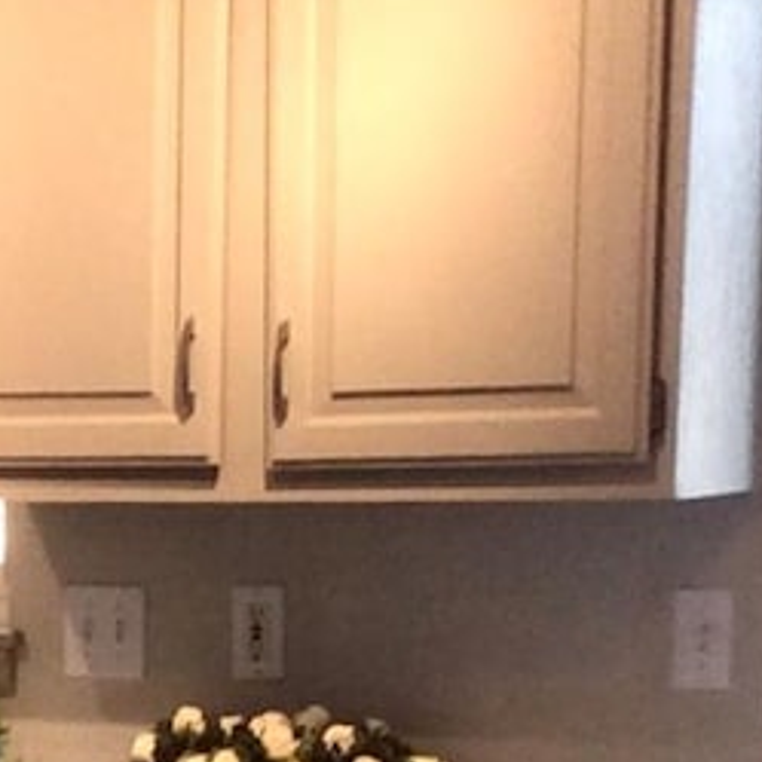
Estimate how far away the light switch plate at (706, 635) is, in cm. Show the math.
Opposite edges: (703, 589), (701, 693)
Actual size ~ 12.7 cm
Size in pixels = sqrt((703 - 701)**2 + (693 - 589)**2) = 104 px
Focal length ~ 2780 px
Depth = focal length * actual size / size in pixels = 2780 * 12.7 / 104 = 339.5 cm
